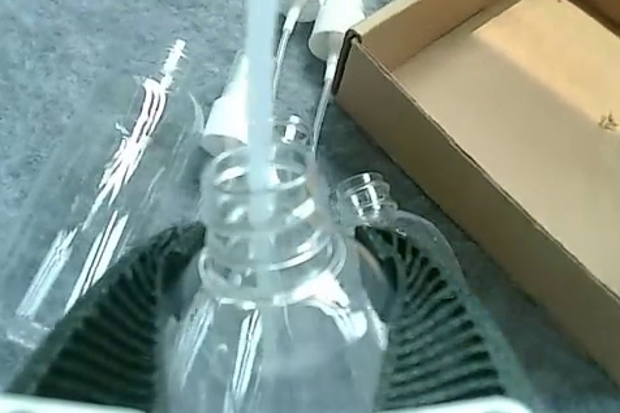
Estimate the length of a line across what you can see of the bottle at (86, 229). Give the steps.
Actual size ≈ 12.0 cm
Edges: (21, 342), (186, 61)
Size in pixels = sqrt((186 - 21)^2 + (342 - 61)^2) = 326 px
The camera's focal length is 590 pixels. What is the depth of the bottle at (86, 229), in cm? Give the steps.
Distance = focal length * actual size / size in pixels = 590 * 12.0 / 326 = 21.7 cm
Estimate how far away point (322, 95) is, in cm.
24.7
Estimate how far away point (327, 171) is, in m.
0.229
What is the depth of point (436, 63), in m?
0.266
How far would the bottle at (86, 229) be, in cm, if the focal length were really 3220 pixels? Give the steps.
Distance = focal length * actual size / size in pixels = 3220 * 12.0 / 326 = 118.5 cm
